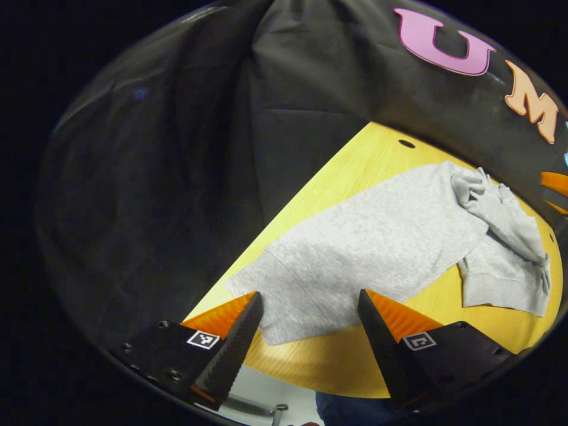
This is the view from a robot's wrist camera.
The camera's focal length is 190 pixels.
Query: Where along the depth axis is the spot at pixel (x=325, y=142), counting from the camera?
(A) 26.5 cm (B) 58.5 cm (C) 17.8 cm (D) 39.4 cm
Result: B
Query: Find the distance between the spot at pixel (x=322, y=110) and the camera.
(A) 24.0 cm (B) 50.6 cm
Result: B
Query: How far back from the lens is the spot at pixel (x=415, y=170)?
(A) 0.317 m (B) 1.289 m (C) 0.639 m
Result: A
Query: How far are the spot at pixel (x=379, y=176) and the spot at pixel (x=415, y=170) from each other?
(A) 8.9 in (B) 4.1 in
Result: B
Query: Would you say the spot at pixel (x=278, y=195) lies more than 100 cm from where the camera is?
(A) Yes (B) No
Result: B
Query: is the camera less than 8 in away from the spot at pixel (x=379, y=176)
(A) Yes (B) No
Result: B
